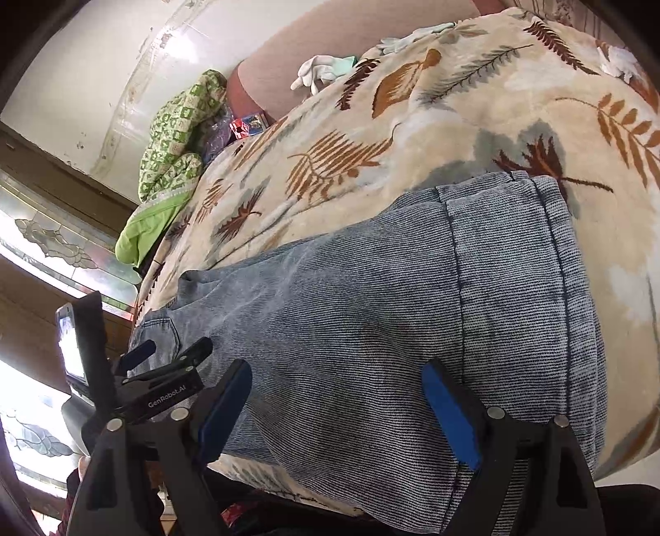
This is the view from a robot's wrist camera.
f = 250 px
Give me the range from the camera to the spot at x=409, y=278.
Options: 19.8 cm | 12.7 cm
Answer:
12.7 cm
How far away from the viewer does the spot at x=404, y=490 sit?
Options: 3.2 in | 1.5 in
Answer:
3.2 in
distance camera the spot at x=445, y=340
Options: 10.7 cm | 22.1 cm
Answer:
10.7 cm
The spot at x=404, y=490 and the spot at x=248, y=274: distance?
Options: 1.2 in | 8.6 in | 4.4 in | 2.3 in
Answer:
8.6 in
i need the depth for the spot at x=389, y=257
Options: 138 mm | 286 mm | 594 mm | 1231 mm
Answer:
138 mm
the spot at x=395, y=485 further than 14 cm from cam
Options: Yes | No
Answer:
No
